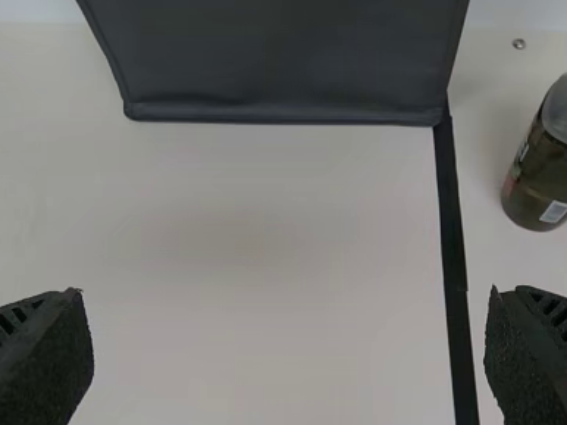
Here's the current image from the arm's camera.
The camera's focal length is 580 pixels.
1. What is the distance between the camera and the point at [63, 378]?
Around 103 millimeters.
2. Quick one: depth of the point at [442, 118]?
The point at [442, 118] sits about 550 millimeters away.
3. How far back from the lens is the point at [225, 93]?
The depth is 536 millimeters.
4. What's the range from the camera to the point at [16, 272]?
That's 490 millimeters.
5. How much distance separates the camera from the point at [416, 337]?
Close to 440 millimeters.
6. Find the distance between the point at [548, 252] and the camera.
Somewhere near 472 millimeters.
